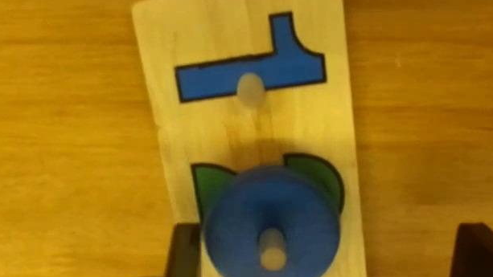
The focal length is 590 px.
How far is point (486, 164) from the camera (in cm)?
17.5
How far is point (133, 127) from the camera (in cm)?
17.4
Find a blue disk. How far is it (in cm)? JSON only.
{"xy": [240, 237], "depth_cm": 16.2}
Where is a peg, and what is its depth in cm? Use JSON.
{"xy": [273, 250], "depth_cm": 15.6}
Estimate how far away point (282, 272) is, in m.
0.165
